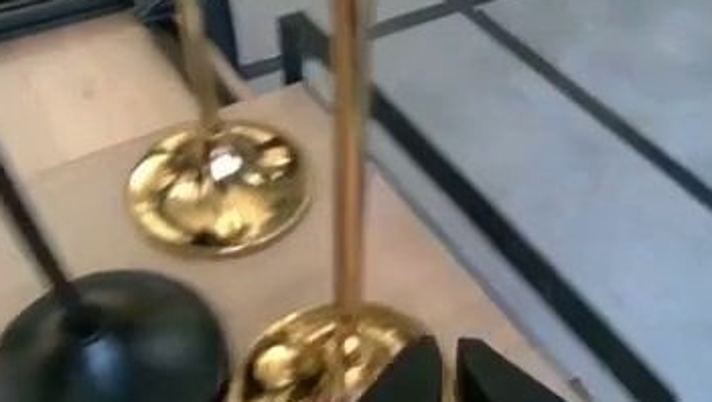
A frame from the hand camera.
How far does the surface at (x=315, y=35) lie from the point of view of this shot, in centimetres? 26.5cm.
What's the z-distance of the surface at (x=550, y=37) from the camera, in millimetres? 2094mm.
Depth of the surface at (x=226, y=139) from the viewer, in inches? 9.1in.
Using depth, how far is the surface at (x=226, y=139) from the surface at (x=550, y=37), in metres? 2.038m.
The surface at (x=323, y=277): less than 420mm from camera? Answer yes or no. Yes.
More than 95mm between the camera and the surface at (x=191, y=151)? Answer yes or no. Yes.
